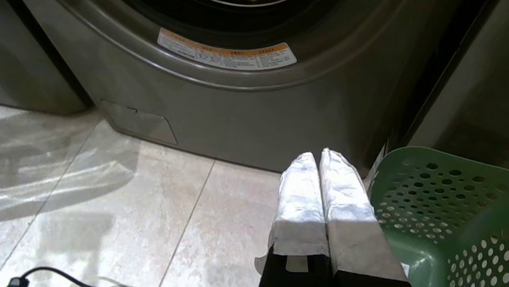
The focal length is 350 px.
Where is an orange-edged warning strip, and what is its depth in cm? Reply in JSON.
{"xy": [226, 55], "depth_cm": 58.8}
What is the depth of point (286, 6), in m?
0.553
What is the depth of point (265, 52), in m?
0.569
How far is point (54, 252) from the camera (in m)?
0.770
